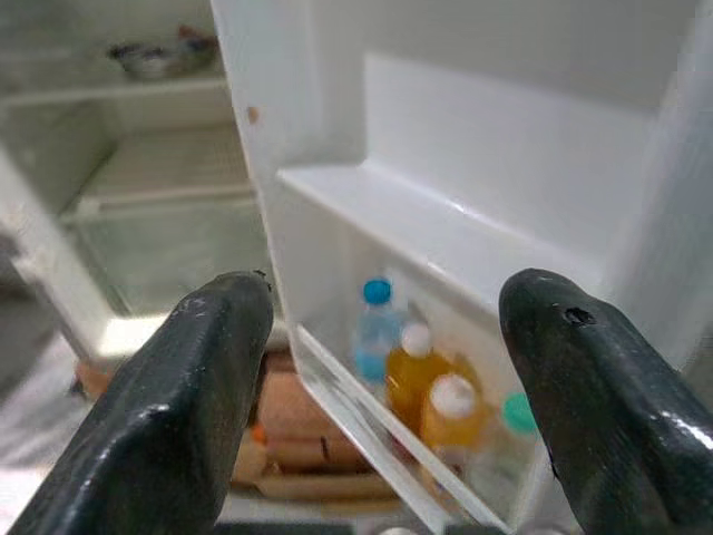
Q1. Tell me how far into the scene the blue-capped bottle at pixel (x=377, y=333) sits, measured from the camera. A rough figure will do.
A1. 47cm

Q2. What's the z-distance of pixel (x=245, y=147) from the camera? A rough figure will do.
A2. 41cm

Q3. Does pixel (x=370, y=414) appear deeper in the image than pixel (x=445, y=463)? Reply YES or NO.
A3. YES

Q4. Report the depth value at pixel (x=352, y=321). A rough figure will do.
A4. 54cm

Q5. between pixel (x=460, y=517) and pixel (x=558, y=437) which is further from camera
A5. Pixel (x=460, y=517)

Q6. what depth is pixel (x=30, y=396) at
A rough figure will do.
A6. 97cm

